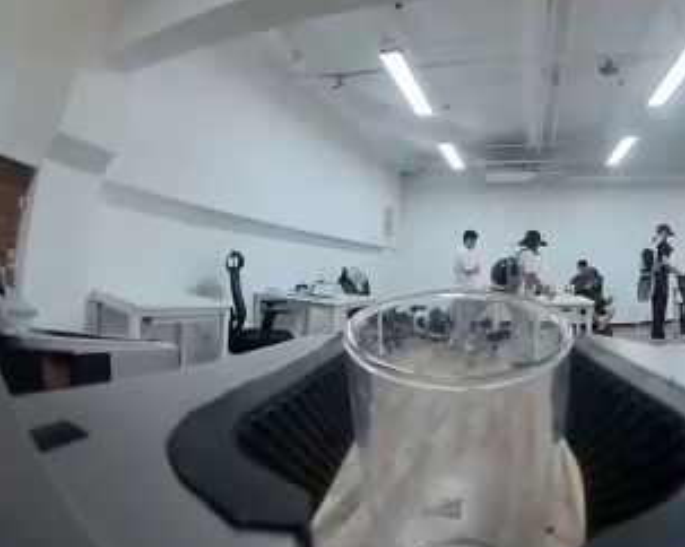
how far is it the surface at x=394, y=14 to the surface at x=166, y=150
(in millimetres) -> 2287 millimetres
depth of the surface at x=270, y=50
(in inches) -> 123.4 inches
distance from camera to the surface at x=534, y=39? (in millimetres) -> 2422 millimetres
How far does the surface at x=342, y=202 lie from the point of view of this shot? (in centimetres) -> 496.1 centimetres
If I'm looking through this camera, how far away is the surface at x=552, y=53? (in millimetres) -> 2524 millimetres
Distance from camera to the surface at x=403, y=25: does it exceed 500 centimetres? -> no
